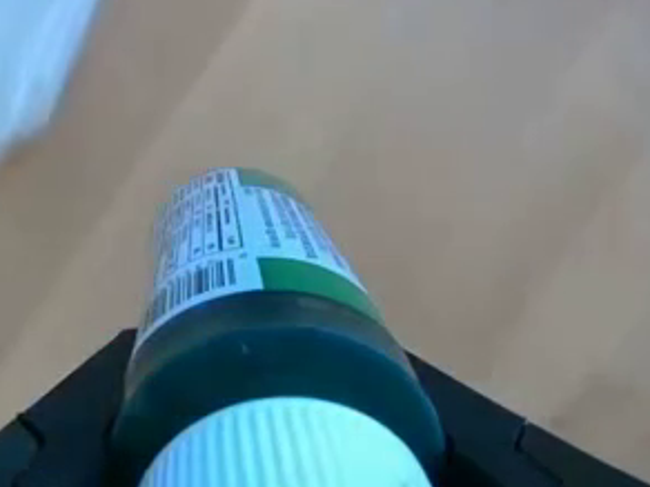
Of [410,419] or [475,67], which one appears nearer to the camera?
[410,419]

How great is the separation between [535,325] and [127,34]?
23.6 centimetres

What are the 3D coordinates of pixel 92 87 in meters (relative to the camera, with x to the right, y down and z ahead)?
(-0.108, -0.073, 0.321)

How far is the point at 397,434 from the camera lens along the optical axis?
0.242ft

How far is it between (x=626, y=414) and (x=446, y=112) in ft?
0.558

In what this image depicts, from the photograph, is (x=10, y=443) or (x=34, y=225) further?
(x=34, y=225)

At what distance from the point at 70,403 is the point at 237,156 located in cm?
26.8

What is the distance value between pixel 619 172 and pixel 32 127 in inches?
10.69

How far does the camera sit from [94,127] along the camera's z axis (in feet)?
1.061

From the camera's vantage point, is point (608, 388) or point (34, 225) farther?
point (608, 388)

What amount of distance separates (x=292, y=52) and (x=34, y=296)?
16.8 cm

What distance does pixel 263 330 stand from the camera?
7.3 cm

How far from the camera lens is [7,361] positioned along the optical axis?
327 mm

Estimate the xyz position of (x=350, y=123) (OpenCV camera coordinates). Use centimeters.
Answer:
(1.0, -5.6, 34.4)

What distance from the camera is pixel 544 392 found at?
37.3 centimetres

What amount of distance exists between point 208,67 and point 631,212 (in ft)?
0.686

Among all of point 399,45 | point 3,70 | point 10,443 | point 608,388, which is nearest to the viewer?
point 10,443

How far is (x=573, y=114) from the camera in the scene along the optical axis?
361mm

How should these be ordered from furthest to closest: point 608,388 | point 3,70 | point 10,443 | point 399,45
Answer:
point 608,388, point 399,45, point 3,70, point 10,443

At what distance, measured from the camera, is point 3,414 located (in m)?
0.329

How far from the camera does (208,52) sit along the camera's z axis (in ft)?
1.080

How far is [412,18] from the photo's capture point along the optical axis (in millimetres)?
344

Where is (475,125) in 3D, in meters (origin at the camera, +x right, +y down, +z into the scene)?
(0.067, -0.055, 0.354)
